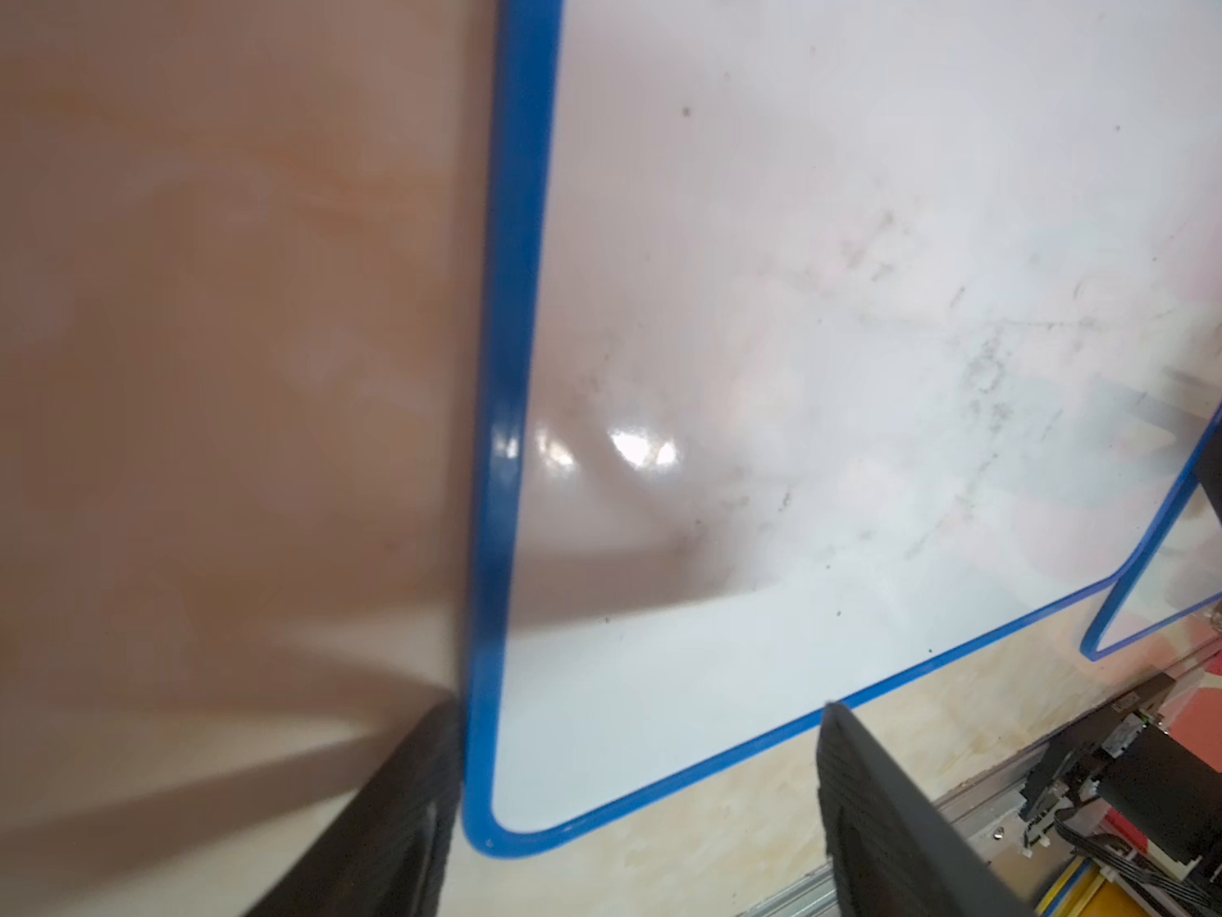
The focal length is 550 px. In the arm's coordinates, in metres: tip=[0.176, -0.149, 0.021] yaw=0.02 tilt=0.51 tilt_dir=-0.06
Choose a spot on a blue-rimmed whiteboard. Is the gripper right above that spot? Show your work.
Blue-rimmed whiteboard: pixel (906, 193)
Going straight down, the gripper lands at: (613, 671)
Error right in the image ≈ 0.053 m
Error up in the image ≈ 0.076 m
Image right, in the arm's axes = (cos(yaw), sin(yaw)) = (cos(0.02), sin(0.02)) = (1.000, 0.020)
Image up, in the arm's axes = (-sin(yaw), cos(yaw)) = (-0.020, 1.000)
Move = error right * image right + error up * image up = 0.053 * (1.000, 0.020) + 0.076 * (-0.020, 1.000) = (0.051, 0.077) m
Target = tip + move = (0.176, -0.149) + (0.051, 0.077) = (0.227, -0.072) m
Length of the move = sqrt(0.051^2 + 0.077^2) = 0.092 m
Lined up (within 0.02 m)? 0.092 >= 0.02, so no
